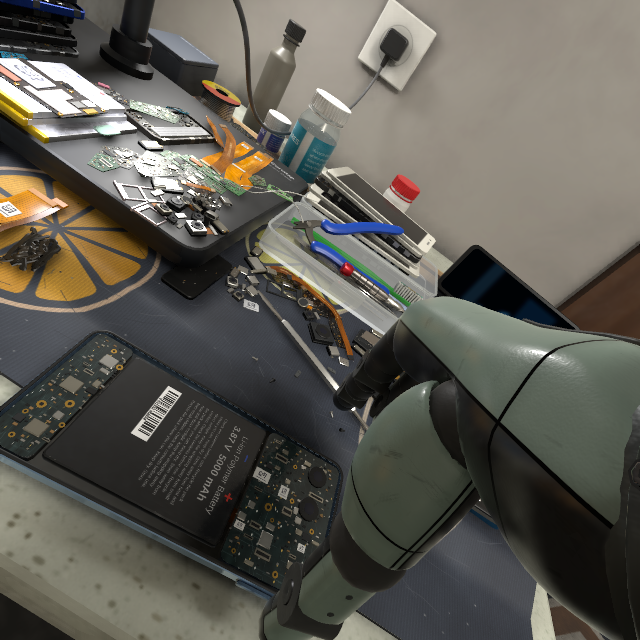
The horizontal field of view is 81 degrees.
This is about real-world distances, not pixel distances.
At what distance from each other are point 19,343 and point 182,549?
5.05 inches

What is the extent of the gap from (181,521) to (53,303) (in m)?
0.14

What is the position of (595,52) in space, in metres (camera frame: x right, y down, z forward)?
(0.370, -0.359, 0.498)

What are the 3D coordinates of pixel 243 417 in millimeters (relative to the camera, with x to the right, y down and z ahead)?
(-45, 58, 219)

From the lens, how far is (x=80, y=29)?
1.317ft

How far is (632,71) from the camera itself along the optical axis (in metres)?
0.50

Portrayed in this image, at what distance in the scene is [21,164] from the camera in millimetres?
254

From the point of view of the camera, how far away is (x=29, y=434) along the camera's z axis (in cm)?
15.8

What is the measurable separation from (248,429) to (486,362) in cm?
16.2

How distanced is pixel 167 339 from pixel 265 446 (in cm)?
8.8

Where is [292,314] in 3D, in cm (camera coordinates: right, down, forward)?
(-2.2, -0.4, 30.0)

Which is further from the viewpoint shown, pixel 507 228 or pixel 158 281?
pixel 507 228

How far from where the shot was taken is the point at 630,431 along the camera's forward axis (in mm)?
51

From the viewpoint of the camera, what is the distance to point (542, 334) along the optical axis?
0.249 ft

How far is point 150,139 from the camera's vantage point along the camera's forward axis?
319 millimetres

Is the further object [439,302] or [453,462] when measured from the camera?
[439,302]

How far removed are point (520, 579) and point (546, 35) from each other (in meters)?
0.64

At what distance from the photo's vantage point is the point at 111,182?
25.3 centimetres

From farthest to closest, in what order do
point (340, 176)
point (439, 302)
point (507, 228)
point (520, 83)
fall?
point (507, 228) > point (520, 83) > point (340, 176) > point (439, 302)

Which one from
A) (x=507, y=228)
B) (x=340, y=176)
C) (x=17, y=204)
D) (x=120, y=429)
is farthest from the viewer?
(x=507, y=228)

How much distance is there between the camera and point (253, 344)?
0.837 ft

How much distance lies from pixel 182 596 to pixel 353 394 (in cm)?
11.2

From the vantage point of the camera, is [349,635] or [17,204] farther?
[17,204]
